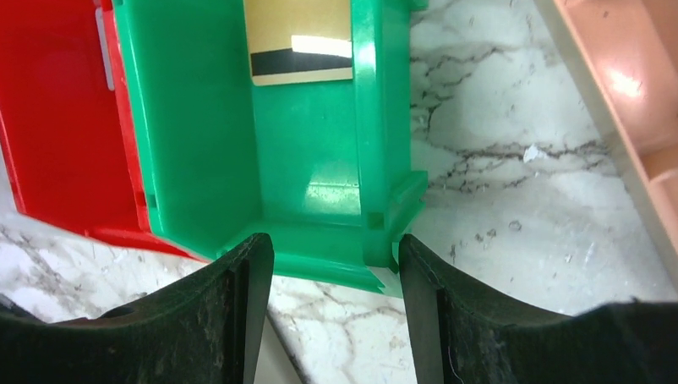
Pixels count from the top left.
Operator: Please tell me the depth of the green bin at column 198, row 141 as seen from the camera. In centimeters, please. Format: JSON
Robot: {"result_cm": 19.1}
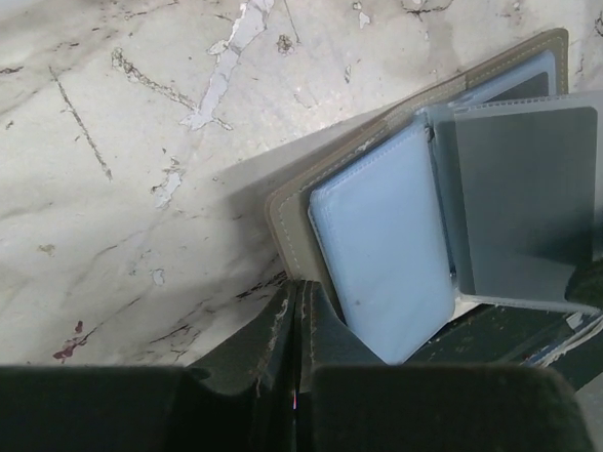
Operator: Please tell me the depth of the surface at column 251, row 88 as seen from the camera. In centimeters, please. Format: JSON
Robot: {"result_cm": 14.2}
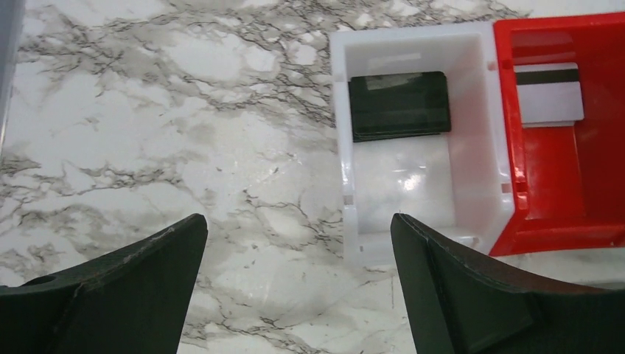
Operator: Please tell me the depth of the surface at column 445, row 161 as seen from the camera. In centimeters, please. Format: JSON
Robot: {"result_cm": 30.2}
